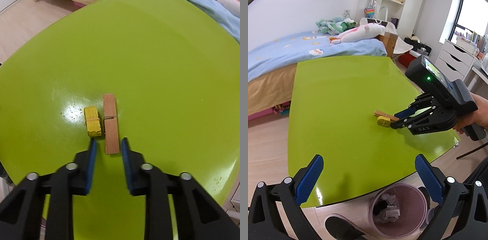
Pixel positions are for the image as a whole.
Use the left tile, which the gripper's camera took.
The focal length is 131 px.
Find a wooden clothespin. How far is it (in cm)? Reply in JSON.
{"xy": [110, 121], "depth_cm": 12.1}
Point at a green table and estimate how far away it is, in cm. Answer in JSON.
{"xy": [150, 47], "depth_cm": 17.0}
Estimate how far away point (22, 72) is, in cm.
15.6
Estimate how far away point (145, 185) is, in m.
0.066
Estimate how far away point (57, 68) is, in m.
0.156
